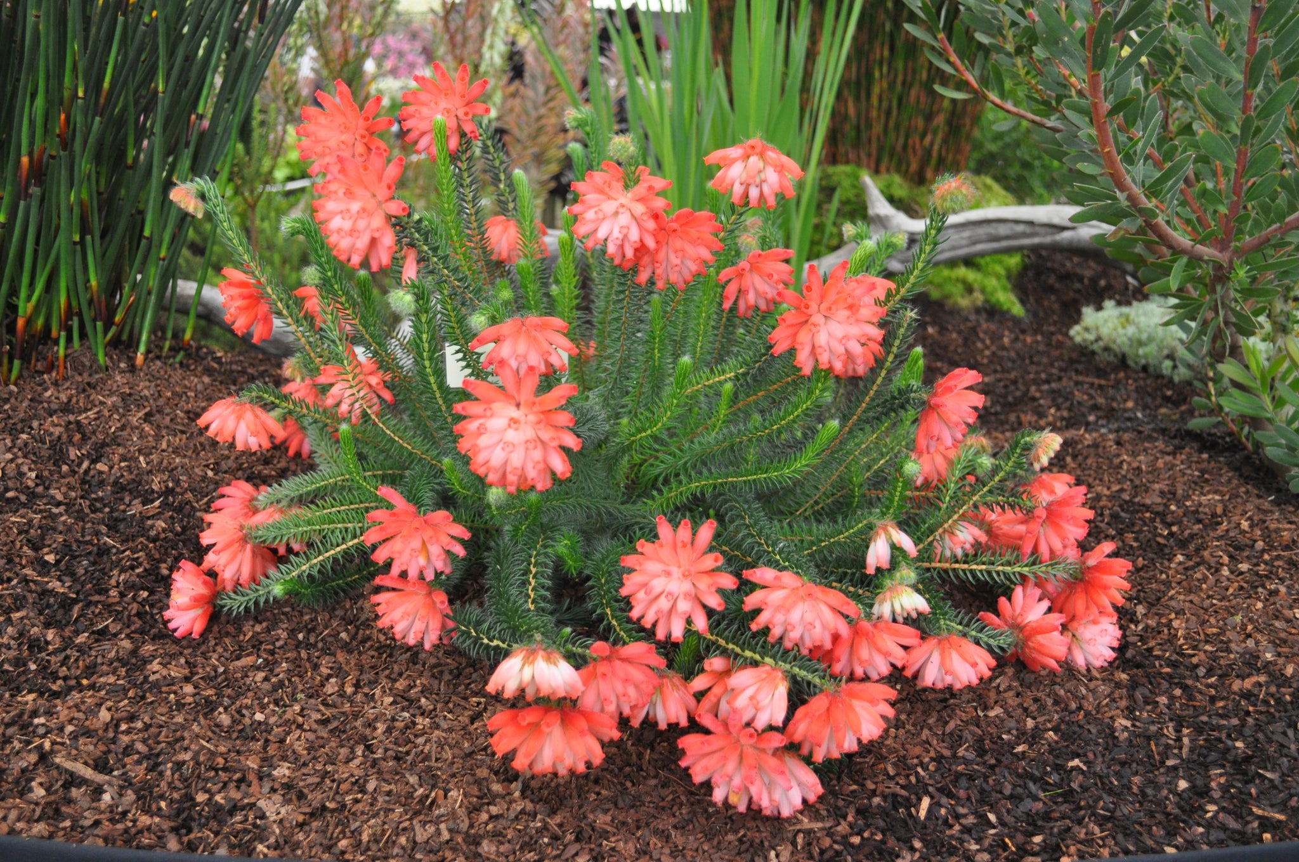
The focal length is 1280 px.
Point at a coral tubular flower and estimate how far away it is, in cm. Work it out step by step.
Location: (747, 767)
Opposite edges: (681, 738), (815, 797)
Span in the image = √((815 − 681)² + (797 − 738)²) = 146 px
Physical span ≈ 6.8 cm
Depth = focal length × physical span ÷ span in the image = 1280 × 6.8 ÷ 146 = 59.6 cm
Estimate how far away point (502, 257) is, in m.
0.755
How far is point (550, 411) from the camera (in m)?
0.563
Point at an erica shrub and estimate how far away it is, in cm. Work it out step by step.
Location: (637, 463)
Opposite edges: (234, 313), (1111, 637)
Span in the image = √((1111 − 234)² + (637 − 313)²) = 935 px
Physical span ≈ 49.5 cm
Depth = focal length × physical span ÷ span in the image = 1280 × 49.5 ÷ 935 = 67.8 cm
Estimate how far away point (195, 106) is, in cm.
84.4
